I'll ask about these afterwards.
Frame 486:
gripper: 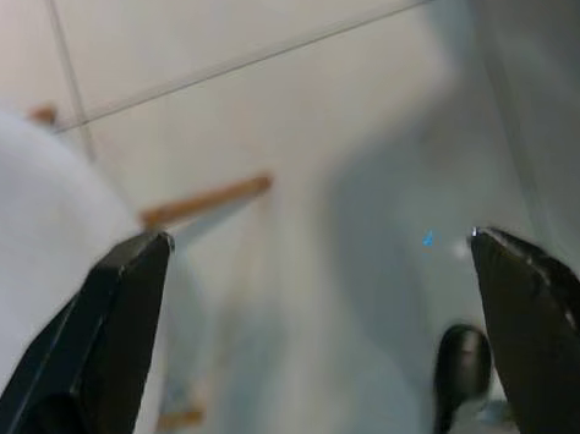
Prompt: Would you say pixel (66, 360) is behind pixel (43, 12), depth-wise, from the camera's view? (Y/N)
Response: N

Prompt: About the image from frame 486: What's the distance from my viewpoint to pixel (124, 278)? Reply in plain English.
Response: I'd say 84 mm.

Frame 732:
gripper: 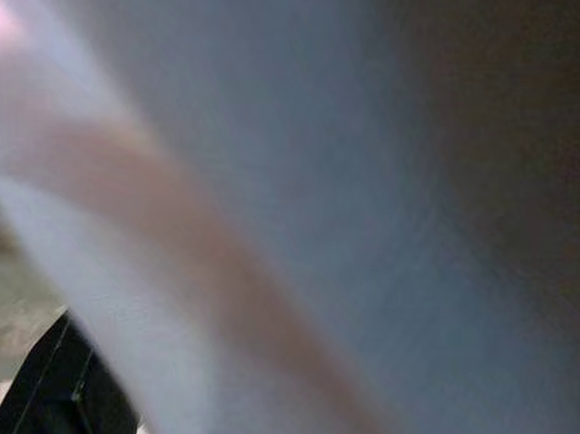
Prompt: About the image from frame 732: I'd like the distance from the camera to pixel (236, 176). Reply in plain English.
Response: It's about 57 mm away.

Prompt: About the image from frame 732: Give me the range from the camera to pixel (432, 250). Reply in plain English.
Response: Approximately 56 mm.

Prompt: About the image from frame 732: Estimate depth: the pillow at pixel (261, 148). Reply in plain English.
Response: Around 56 mm.

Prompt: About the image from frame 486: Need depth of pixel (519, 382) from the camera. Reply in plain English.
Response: Roughly 89 mm from the viewpoint.

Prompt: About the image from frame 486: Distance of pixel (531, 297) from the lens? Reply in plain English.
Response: Estimated at 87 mm.

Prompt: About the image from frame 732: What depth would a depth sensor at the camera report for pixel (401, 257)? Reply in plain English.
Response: Looks like 57 mm.

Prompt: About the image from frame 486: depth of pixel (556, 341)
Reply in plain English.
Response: It's 79 mm away.

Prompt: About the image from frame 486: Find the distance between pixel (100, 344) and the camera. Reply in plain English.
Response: Estimated at 74 mm.

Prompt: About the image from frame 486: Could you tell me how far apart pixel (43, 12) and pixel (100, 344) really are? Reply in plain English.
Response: Somewhere around 871 mm.

